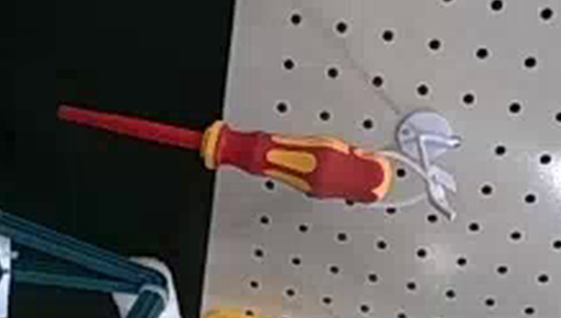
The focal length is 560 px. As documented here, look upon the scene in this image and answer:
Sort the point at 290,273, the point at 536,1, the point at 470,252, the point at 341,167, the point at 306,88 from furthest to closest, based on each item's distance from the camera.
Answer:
the point at 290,273, the point at 470,252, the point at 306,88, the point at 536,1, the point at 341,167

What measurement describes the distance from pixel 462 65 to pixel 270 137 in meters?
0.135

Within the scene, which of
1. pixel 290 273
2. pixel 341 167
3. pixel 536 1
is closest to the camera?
pixel 341 167

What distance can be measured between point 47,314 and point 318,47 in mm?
337

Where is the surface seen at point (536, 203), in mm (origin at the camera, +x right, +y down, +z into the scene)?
(171, 30, 371)

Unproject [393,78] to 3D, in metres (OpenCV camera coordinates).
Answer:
(0.071, -0.051, 0.355)

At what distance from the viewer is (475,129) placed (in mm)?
358

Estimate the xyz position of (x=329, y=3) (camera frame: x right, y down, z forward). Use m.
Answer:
(0.030, -0.095, 0.344)

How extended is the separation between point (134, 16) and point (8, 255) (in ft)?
0.567

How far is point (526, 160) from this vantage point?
36.0 centimetres

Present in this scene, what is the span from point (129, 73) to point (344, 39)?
0.152 metres

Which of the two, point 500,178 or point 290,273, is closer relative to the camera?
point 500,178

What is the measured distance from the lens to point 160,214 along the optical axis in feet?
1.421

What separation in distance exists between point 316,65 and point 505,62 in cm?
11.6

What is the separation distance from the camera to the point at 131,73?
1.284ft

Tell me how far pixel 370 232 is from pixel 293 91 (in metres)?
0.116

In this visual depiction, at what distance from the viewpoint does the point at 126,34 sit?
1.251ft

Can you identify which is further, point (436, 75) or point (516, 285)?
point (516, 285)

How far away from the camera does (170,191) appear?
42.4cm

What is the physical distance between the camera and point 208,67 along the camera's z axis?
381 mm

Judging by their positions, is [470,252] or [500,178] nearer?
[500,178]

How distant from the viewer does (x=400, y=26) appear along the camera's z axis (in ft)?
1.124

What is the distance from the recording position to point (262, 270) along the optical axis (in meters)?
0.423
